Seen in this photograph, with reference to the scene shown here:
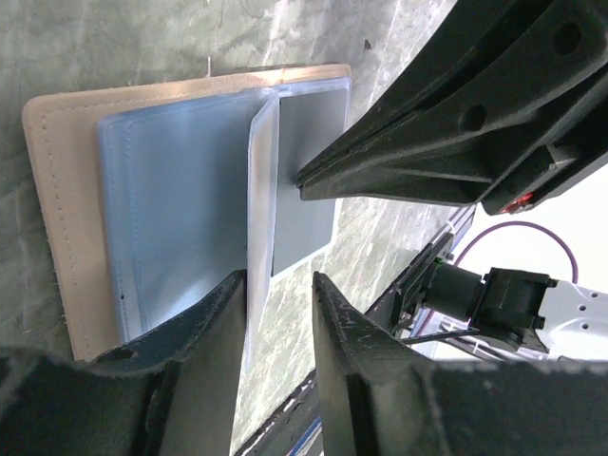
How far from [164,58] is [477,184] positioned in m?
0.13

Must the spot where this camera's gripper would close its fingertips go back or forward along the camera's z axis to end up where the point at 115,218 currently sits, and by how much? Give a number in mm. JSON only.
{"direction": "back", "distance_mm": 32}

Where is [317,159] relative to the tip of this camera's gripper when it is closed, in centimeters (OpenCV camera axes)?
(1.5, -4.7, 2.5)

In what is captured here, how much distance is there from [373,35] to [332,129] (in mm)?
64

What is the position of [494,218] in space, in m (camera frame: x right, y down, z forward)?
(0.346, -0.016, 0.749)

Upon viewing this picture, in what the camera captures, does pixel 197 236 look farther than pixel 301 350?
No

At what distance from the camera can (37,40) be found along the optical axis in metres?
0.09

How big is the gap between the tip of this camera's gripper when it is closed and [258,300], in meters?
0.05

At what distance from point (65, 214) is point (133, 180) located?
0.02m

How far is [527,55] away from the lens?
11.5cm

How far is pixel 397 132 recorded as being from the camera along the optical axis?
15.1 cm

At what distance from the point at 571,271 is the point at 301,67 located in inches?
27.71

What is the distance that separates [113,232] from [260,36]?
0.296ft

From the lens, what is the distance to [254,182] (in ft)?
0.53

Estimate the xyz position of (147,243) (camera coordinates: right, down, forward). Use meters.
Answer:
(-0.049, 0.005, 0.128)

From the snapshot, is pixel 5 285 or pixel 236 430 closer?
pixel 5 285

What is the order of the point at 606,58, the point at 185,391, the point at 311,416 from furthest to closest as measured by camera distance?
1. the point at 311,416
2. the point at 606,58
3. the point at 185,391

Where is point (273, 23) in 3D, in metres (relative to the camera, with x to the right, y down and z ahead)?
(-0.012, -0.079, 0.158)

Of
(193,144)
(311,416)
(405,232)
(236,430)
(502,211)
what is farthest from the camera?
(405,232)

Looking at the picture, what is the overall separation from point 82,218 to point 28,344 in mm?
38

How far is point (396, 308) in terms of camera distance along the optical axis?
1.487 ft

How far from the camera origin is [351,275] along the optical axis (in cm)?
31.7

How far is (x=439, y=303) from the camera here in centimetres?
50.5

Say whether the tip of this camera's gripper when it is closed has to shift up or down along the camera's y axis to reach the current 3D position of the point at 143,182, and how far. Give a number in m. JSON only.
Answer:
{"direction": "up", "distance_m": 0.032}

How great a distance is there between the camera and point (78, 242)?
113 mm

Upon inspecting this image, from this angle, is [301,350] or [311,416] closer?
[301,350]

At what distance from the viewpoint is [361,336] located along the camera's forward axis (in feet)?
0.28
